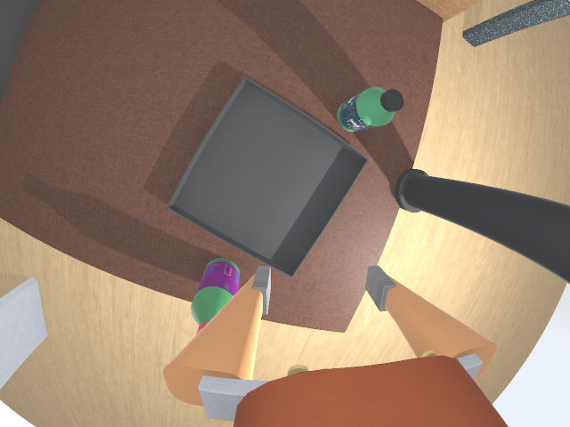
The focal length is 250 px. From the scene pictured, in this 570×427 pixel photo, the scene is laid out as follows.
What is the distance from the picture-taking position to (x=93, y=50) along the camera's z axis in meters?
0.333

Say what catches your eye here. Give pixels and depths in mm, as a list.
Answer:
- bottle (215, 290): 340 mm
- tray (266, 179): 437 mm

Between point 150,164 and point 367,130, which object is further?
point 367,130

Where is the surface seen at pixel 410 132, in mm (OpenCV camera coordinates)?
(257, -165, 453)

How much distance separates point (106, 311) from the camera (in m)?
1.127

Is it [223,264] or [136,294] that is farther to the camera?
[136,294]

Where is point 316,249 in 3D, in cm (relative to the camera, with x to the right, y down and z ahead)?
(6.1, 7.0, 48.0)

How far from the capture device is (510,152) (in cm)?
123.9

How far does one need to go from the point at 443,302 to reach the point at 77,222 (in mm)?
1900

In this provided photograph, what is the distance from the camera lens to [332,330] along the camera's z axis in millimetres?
529

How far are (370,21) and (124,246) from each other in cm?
68.4

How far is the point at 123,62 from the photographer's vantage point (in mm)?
354

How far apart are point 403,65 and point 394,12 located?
139mm

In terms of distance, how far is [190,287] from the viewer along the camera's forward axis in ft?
1.527

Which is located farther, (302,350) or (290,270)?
(302,350)

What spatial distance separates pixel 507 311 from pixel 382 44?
2.612m

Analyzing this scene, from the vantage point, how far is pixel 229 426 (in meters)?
1.442

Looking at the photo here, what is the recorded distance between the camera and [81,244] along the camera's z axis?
0.416 m
